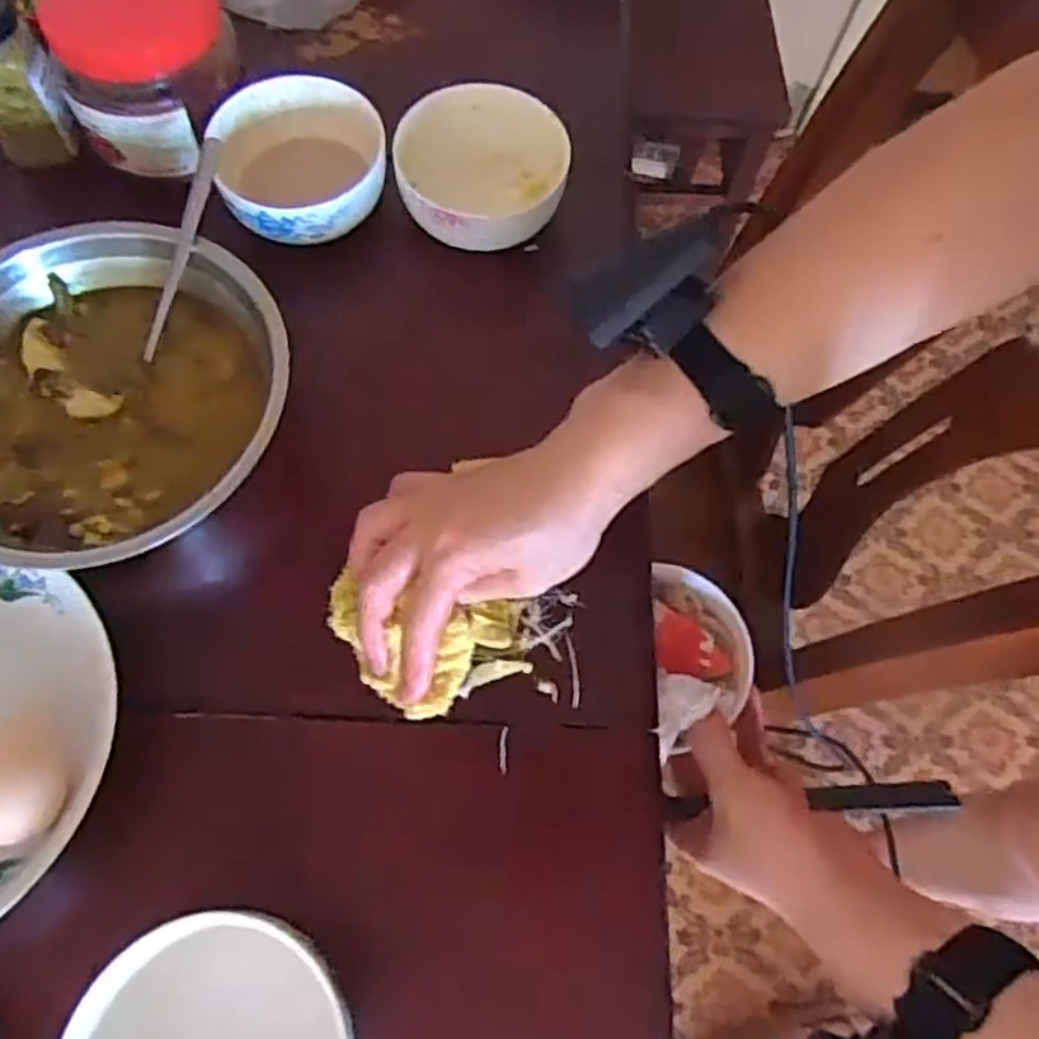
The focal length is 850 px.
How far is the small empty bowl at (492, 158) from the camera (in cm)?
53.1
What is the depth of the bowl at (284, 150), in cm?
53.1
